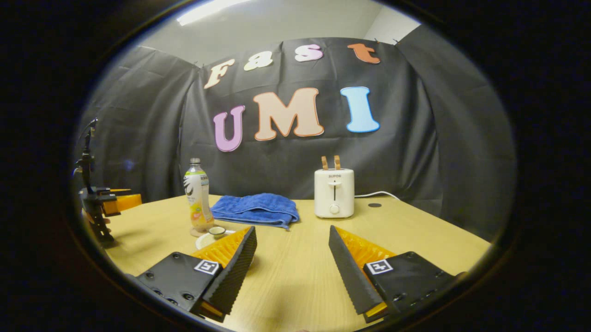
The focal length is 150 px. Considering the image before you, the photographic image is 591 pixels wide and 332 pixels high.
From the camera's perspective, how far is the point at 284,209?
1.581 feet

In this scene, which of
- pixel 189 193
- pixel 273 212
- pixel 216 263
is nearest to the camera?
pixel 216 263

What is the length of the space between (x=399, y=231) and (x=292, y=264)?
0.291 metres

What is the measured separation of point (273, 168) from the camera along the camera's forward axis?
33.02 inches

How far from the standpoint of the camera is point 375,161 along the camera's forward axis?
2.090ft

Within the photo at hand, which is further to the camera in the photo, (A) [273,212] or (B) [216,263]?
(A) [273,212]

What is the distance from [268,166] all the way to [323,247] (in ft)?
2.091

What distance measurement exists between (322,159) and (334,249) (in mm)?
464

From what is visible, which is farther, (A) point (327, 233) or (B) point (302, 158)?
(B) point (302, 158)

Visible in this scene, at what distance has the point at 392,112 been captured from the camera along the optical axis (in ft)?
1.890

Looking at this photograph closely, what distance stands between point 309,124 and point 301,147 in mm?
151

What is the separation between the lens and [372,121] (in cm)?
64.1

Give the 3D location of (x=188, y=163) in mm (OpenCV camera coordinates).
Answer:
(-821, -58, 909)

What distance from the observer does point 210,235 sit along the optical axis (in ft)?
0.627

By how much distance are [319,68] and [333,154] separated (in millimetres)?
635

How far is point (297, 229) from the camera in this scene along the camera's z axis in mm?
392

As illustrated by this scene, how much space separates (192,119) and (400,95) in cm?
140.4

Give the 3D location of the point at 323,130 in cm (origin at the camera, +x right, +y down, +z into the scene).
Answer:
(14.3, -23.4, 75.3)

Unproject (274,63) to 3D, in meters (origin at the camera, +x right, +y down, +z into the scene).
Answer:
(-0.159, -0.858, 0.788)

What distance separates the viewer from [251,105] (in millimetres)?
828

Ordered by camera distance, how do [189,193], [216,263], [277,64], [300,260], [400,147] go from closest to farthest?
[216,263]
[300,260]
[189,193]
[400,147]
[277,64]

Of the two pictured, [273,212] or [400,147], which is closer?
[273,212]

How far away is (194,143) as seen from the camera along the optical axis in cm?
90.5
